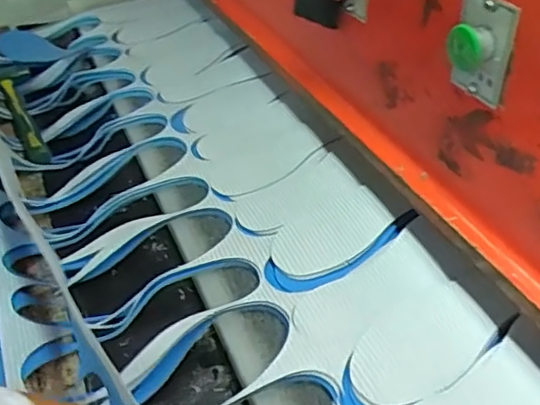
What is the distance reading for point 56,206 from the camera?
772 millimetres

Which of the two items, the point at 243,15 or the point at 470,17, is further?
the point at 243,15

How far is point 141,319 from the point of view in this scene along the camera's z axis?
2.212 feet

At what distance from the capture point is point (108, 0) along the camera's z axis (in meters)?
1.17

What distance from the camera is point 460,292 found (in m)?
0.61

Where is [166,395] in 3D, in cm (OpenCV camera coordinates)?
(-10.4, 19.5, 59.8)

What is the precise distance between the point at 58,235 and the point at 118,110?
25.8 centimetres

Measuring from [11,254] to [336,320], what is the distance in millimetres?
369

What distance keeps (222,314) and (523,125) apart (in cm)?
33.9

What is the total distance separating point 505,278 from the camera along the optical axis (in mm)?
543

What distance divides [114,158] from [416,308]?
45.8cm

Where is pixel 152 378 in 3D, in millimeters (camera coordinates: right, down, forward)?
(-114, 170, 575)

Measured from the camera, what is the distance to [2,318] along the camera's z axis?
60.3 centimetres

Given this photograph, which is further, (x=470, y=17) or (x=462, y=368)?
(x=462, y=368)

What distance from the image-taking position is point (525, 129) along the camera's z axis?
490 mm

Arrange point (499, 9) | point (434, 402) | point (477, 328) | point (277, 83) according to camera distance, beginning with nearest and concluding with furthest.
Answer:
point (499, 9) < point (434, 402) < point (477, 328) < point (277, 83)

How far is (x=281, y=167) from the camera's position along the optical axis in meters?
0.80

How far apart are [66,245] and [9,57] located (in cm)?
48.0

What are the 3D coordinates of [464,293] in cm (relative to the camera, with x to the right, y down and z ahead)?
(19.8, 9.3, 61.3)

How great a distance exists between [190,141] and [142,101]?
12.8 cm

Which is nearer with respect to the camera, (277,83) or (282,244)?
(282,244)

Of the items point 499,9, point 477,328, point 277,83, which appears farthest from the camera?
point 277,83

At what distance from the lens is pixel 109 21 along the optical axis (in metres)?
1.05
